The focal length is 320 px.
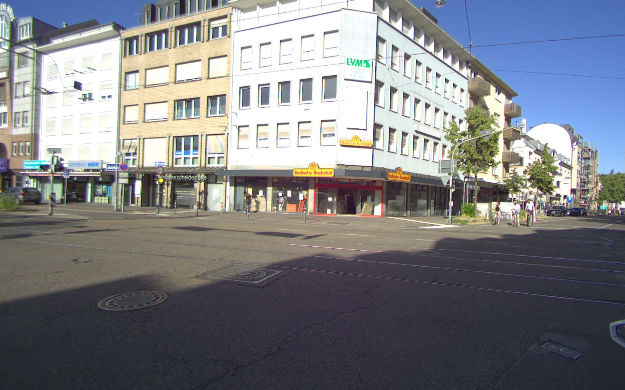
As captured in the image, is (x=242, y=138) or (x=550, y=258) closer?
(x=550, y=258)

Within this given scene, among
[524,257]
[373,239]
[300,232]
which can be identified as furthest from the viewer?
[300,232]

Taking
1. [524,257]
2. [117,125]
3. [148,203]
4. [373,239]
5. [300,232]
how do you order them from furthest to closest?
1. [117,125]
2. [148,203]
3. [300,232]
4. [373,239]
5. [524,257]

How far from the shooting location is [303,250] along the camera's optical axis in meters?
8.03

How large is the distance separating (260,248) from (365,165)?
1619 cm

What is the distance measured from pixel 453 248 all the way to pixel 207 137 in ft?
75.6

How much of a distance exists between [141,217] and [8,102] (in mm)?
37092

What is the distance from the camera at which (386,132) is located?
24.9 metres

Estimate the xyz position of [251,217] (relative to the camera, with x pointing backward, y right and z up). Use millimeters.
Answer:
(-19121, -3756, -1160)

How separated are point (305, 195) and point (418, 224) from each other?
27.1 ft

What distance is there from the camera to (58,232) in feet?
30.1

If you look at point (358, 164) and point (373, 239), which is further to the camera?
point (358, 164)

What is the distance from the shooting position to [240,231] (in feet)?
37.7

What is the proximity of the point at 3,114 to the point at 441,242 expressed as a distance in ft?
168

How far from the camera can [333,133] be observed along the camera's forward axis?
2270cm

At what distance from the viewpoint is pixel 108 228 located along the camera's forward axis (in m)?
10.6

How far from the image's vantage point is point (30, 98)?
3588cm

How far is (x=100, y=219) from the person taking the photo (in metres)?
13.5

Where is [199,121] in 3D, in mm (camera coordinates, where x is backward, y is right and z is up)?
(-27280, -9861, 6234)

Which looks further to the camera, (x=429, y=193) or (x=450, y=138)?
(x=429, y=193)

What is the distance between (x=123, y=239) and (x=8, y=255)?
249cm

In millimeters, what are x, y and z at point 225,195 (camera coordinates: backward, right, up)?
(-26166, -7319, 113)

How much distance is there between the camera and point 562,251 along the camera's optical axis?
9483 mm
